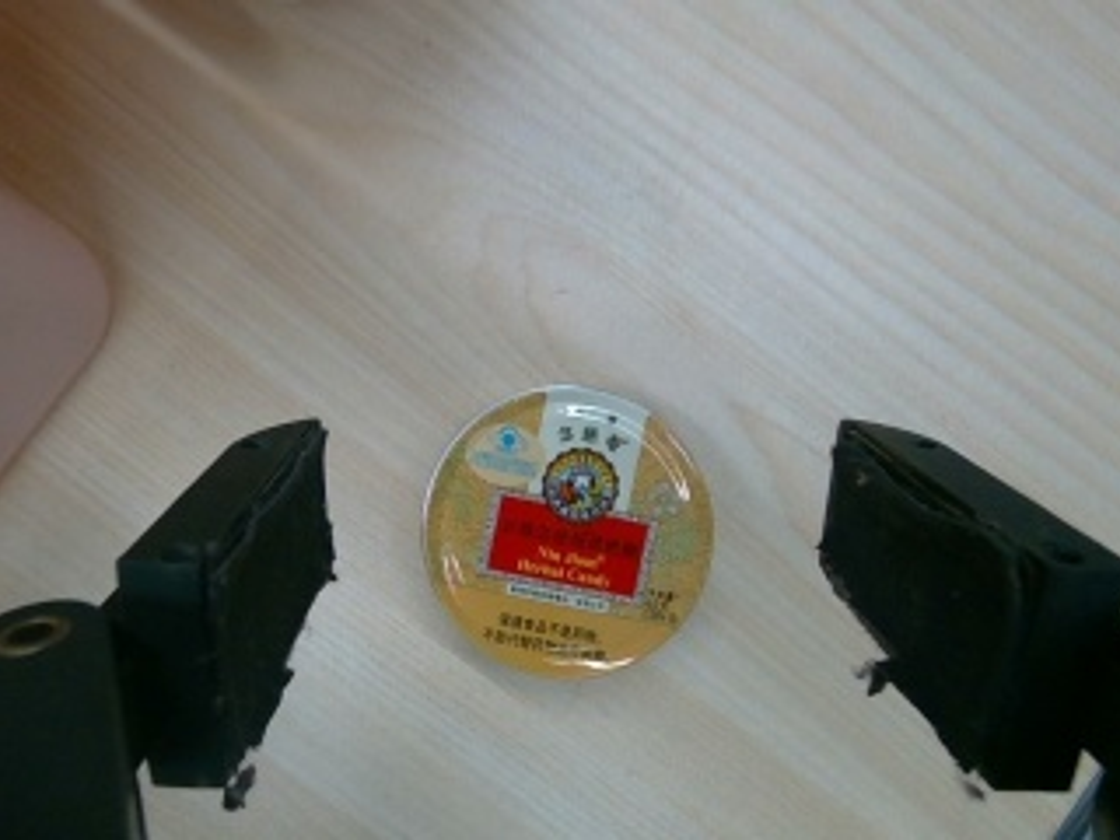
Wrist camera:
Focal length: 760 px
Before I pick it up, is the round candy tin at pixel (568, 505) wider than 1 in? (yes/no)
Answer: yes
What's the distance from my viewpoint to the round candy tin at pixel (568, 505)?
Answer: 0.182 m
